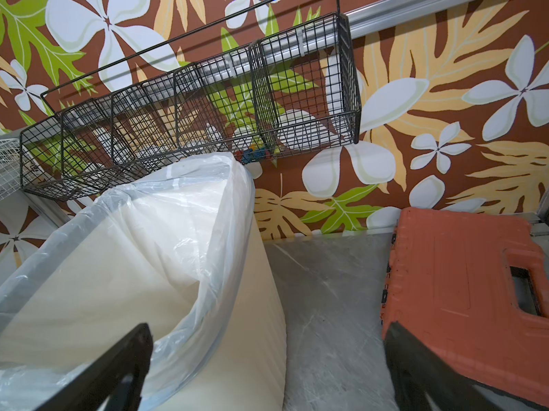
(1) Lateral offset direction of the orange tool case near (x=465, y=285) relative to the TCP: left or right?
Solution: right
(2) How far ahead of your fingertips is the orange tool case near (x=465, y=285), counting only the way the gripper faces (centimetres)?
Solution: 19.3 cm
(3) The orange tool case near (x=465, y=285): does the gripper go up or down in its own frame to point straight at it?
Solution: down
